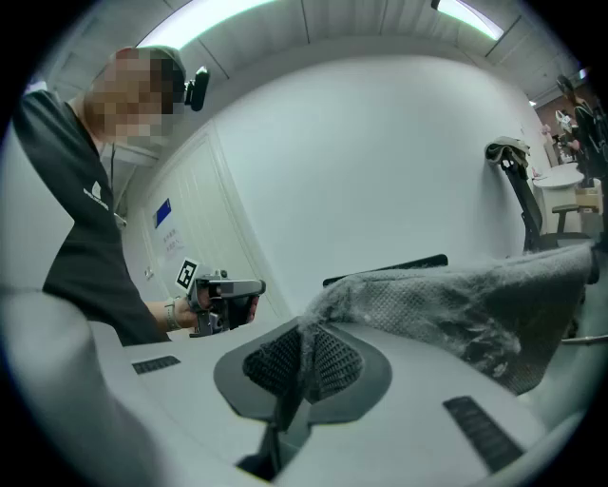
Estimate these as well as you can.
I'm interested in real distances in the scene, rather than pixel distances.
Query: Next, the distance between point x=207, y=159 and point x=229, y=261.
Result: About 724 mm, straight-line.
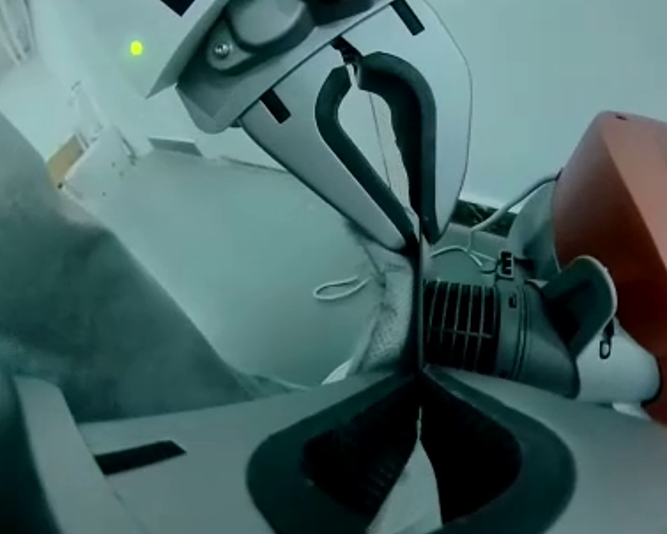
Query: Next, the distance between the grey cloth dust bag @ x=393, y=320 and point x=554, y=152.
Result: About 494 mm, straight-line.
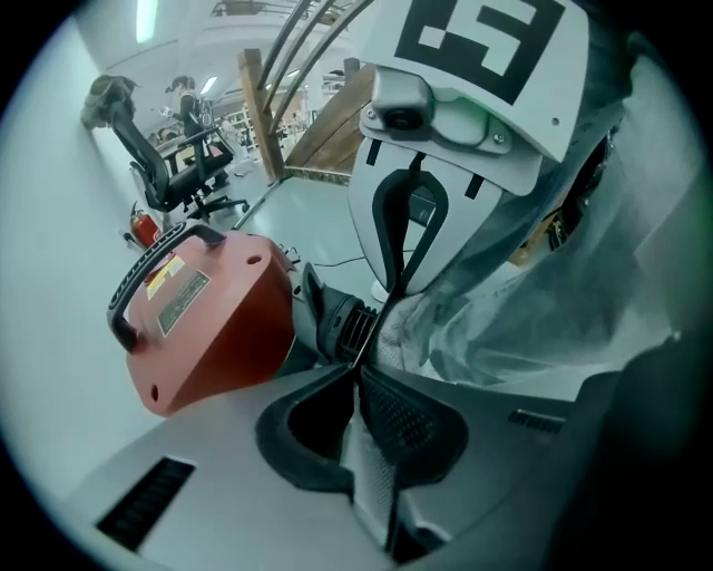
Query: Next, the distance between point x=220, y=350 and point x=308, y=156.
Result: About 1608 mm, straight-line.
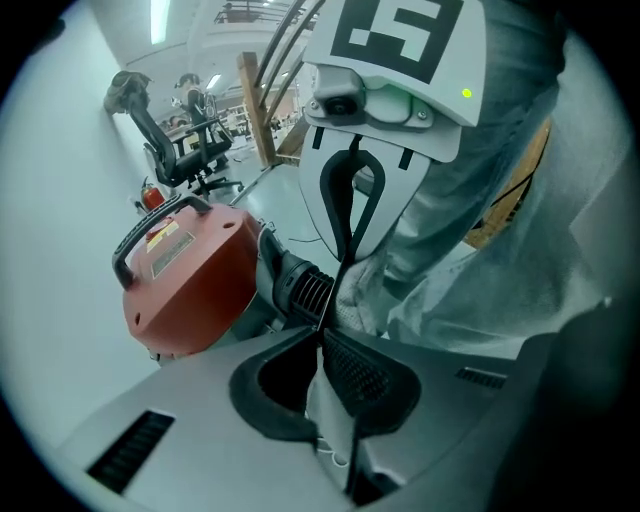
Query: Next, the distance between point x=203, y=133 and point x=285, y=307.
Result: About 1369 mm, straight-line.
